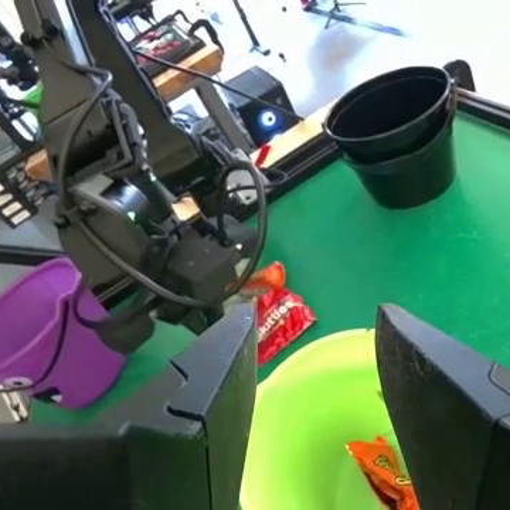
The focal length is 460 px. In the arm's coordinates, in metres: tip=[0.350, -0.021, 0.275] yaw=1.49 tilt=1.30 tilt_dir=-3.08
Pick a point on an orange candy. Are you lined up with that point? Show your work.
Orange candy: pixel (378, 468)
Spot straight below the gripper: below the image
Error right in the image ≈ -0.062 m
Error up in the image ≈ 0.097 m
Image right, in the arm's axes = (cos(yaw), sin(yaw)) = (cos(1.49), sin(1.49)) = (0.081, 0.997)
Image up, in the arm's axes = (-sin(yaw), cos(yaw)) = (-0.997, 0.081)
Move = error right × image right + error up × image up = -0.062 × (0.081, 0.997) + 0.097 × (-0.997, 0.081) = (-0.102, -0.054) m
Target = tip + move = (0.350, -0.021) + (-0.102, -0.054) = (0.248, -0.075) m
Length of the move = √((-0.102)² + (-0.054)²) = 0.115 m
Lined up (within 0.02 m)? 0.115 ≥ 0.02, so no
